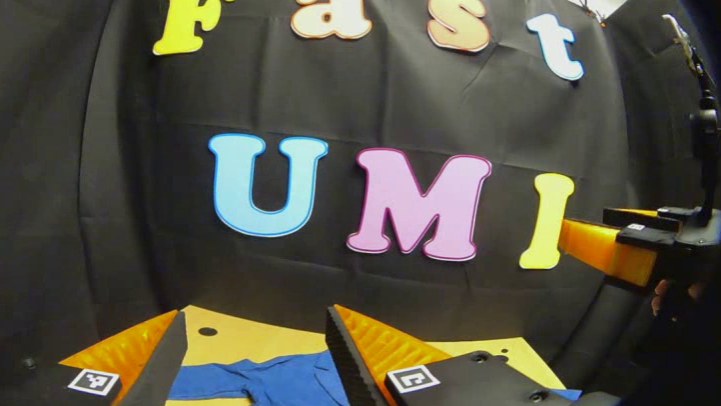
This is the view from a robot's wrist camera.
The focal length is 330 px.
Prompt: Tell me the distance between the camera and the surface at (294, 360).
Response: Estimated at 70.5 centimetres.

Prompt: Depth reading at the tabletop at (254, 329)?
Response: About 86.9 centimetres.

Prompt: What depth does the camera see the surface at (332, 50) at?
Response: It's about 80.0 centimetres away.

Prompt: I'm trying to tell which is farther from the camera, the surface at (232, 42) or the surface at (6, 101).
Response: The surface at (232, 42), by depth.

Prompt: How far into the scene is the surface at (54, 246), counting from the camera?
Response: Approximately 61.2 centimetres.

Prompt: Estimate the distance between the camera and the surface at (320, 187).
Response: Its depth is about 84.8 centimetres.

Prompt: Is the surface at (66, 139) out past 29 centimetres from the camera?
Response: yes

